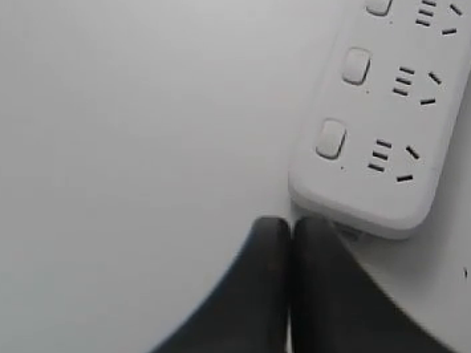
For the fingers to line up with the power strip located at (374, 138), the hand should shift 4.2 cm right.
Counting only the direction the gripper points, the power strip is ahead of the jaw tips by 19.3 cm.
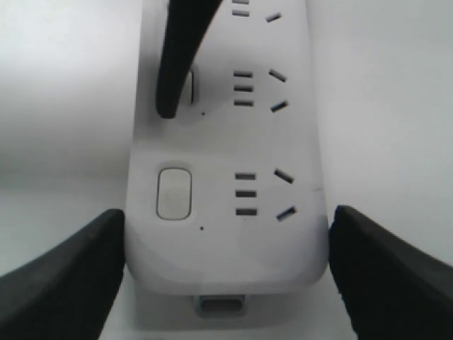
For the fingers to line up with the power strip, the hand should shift 0.4 cm right.
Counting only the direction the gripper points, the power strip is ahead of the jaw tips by 1.9 cm.
